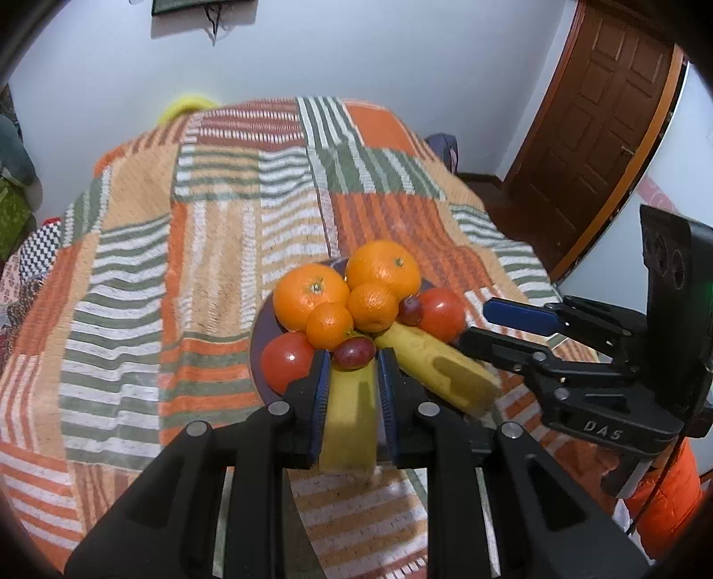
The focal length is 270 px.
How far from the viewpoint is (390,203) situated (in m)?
0.36

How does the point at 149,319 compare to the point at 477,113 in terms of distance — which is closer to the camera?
the point at 149,319

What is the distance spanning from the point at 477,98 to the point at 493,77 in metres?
0.20

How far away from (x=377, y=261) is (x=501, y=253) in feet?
0.74

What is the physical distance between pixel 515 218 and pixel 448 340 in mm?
1891

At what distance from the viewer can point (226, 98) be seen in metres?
0.82

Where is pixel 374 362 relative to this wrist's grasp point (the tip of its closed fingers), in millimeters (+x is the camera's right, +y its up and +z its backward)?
(12, -18, -56)

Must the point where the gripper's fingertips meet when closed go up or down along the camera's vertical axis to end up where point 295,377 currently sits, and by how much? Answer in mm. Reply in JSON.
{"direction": "down", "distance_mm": 25}

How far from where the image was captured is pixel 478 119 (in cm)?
138.6

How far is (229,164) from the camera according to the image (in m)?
0.32

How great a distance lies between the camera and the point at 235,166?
0.32 meters

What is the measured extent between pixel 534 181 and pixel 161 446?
7.372 ft

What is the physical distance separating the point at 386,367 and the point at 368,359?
0.07 meters

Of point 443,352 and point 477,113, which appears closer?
point 443,352

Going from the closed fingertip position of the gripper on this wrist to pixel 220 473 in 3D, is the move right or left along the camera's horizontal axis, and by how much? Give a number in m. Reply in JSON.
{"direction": "left", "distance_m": 0.039}

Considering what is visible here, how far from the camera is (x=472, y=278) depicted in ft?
0.99

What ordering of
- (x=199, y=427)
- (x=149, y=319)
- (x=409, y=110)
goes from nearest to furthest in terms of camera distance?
(x=199, y=427), (x=149, y=319), (x=409, y=110)

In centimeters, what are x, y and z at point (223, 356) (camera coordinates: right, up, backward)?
(-11.0, -5.6, -20.0)

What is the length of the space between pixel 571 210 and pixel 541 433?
6.119 feet

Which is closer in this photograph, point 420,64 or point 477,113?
point 420,64

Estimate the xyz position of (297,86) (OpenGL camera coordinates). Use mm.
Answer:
(-254, 849, -907)

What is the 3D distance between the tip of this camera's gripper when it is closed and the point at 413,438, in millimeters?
64

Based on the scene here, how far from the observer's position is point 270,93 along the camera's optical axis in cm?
88.5

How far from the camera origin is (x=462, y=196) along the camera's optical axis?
0.45 m

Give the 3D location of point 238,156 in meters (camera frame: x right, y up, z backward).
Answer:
(-0.170, 0.186, -0.331)

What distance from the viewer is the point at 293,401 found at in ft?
0.28

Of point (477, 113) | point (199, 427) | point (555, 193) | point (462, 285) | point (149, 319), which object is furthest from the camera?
point (555, 193)
